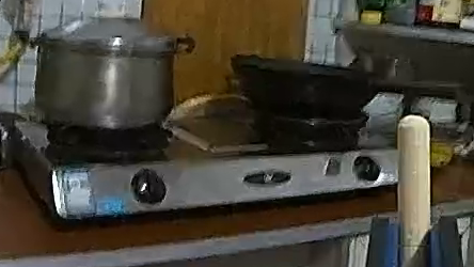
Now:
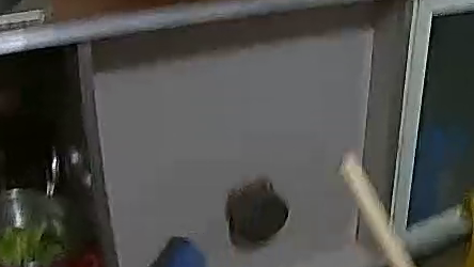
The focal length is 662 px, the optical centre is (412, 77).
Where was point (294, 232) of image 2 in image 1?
out of view
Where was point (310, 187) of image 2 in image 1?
out of view
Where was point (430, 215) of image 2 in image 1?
out of view
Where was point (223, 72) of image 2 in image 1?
out of view
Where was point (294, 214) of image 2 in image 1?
out of view
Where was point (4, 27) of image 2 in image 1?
out of view
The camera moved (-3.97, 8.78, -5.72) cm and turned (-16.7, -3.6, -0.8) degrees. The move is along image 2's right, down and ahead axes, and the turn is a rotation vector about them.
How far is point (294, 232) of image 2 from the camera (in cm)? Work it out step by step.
Same point in image 1: out of view, so can't triangulate
Depth ≈ 130.5 cm
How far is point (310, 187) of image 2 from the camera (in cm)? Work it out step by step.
Same point in image 1: out of view, so can't triangulate
Depth ≈ 129.2 cm
